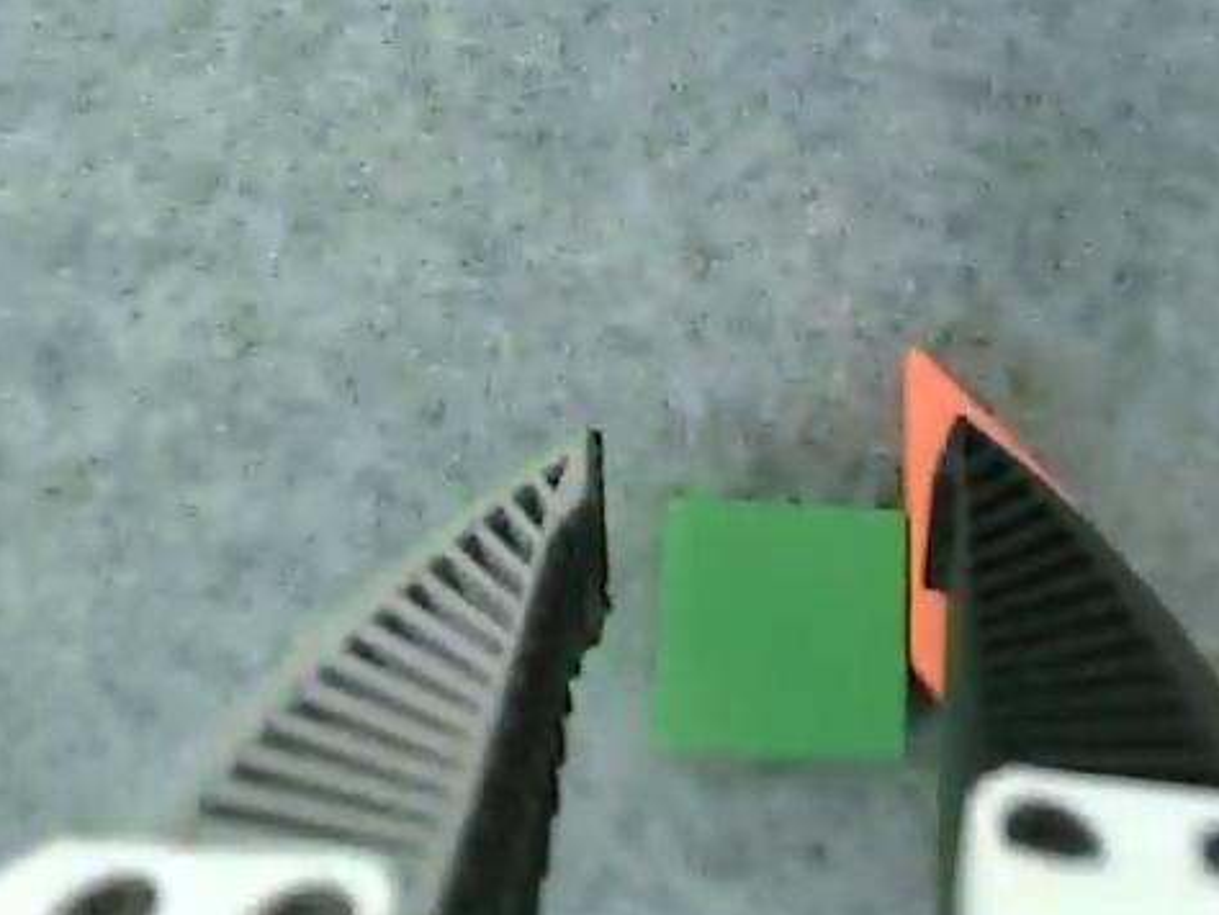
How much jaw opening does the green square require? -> ~3.4 cm.
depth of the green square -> ~16.5 cm.
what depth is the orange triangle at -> ~17.7 cm.
